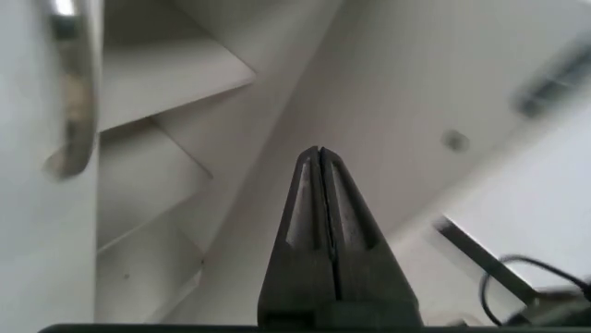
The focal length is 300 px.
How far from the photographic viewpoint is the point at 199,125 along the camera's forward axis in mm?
336

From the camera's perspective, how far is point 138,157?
0.319 metres

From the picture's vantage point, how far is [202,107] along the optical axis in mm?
329

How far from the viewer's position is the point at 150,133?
344mm

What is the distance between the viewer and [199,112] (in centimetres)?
33.0
